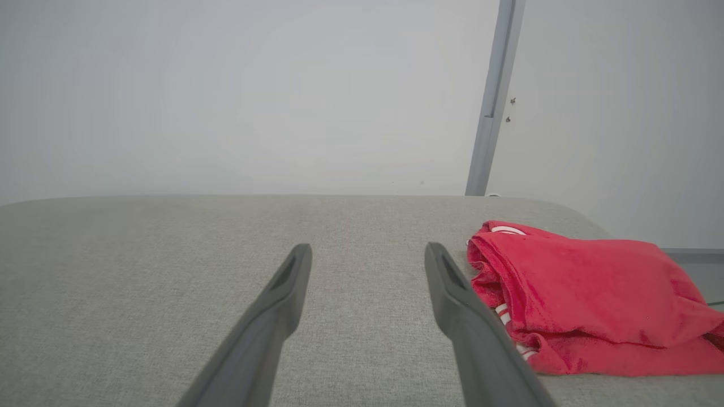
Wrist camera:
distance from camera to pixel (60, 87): 51.1 centimetres.
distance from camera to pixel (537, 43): 55.3 centimetres.
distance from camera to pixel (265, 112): 55.9 centimetres.
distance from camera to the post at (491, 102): 58.9 centimetres.
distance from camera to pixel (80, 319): 23.5 centimetres.
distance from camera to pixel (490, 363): 6.1 centimetres.
